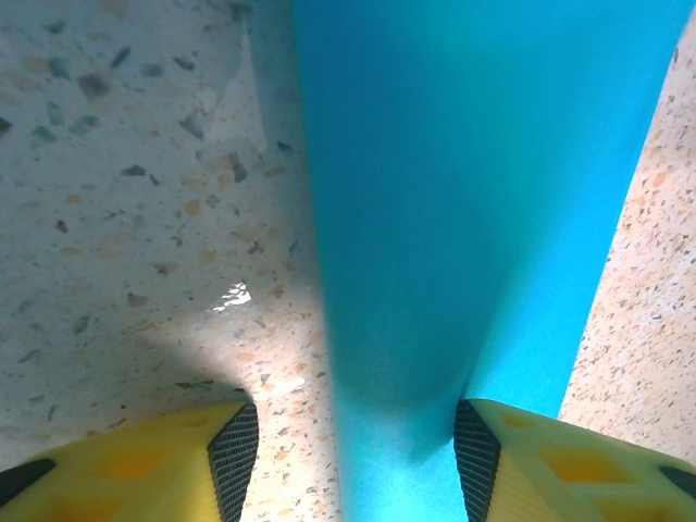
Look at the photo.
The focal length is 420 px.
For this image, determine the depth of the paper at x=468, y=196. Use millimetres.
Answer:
80
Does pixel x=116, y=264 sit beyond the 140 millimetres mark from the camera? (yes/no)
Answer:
No
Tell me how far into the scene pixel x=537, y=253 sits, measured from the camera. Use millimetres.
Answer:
97
